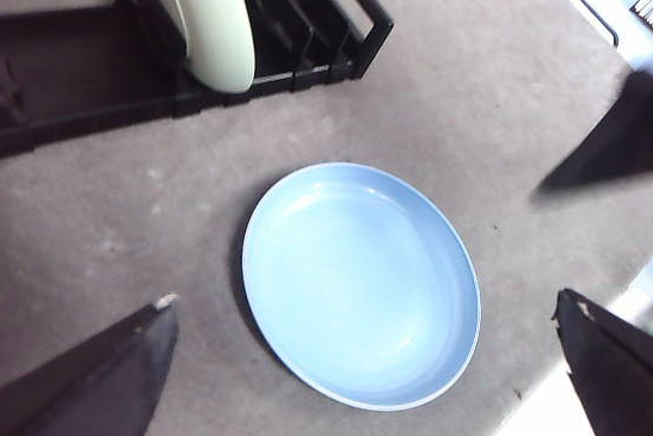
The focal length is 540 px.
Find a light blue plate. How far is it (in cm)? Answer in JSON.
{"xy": [363, 288], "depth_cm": 42.9}
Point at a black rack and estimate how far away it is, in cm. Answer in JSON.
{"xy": [68, 73], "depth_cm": 41.8}
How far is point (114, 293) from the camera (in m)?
0.350
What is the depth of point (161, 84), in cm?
44.6
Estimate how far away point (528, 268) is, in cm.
53.3
